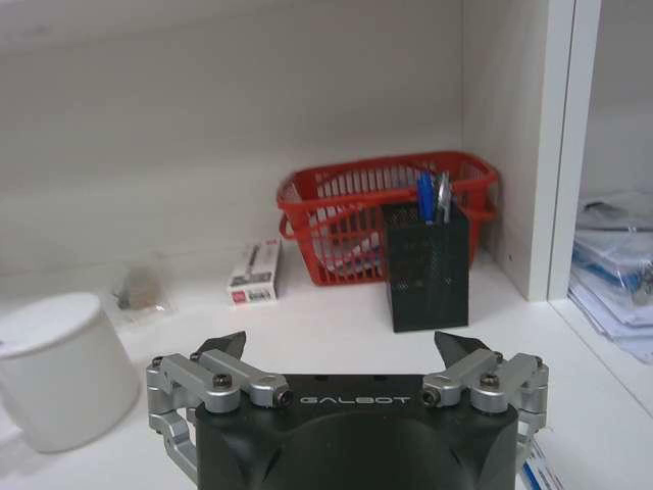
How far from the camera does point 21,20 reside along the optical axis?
37.9cm

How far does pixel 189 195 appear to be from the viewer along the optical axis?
0.616 m

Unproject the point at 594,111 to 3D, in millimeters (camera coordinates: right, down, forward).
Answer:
(375, -187, 545)

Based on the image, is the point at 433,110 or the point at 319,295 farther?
the point at 433,110

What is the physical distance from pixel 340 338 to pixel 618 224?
33.2 cm

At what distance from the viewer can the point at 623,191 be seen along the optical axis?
586 millimetres

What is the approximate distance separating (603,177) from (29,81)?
837mm

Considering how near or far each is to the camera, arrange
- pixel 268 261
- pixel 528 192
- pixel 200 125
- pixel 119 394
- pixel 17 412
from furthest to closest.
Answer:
pixel 200 125
pixel 268 261
pixel 528 192
pixel 119 394
pixel 17 412

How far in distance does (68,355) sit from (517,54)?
0.447 metres

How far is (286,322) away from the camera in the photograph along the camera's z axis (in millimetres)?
430

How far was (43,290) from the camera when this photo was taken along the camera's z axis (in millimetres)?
604

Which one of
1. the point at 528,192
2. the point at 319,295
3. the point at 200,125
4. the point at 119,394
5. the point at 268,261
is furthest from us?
the point at 200,125

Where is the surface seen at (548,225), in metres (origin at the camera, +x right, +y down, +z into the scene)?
(0.208, -0.021, 0.365)

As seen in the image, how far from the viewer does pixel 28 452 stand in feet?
1.023

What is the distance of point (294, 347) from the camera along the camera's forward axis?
0.388 m

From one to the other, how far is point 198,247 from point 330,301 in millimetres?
294

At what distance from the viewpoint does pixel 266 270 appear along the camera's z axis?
0.505m

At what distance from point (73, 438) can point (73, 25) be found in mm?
411

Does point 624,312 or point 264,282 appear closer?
point 624,312

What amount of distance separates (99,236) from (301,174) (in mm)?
357

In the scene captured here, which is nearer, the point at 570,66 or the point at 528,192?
the point at 570,66

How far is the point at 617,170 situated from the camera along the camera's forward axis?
1.890 feet

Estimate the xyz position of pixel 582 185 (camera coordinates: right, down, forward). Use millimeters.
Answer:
(385, -92, 586)
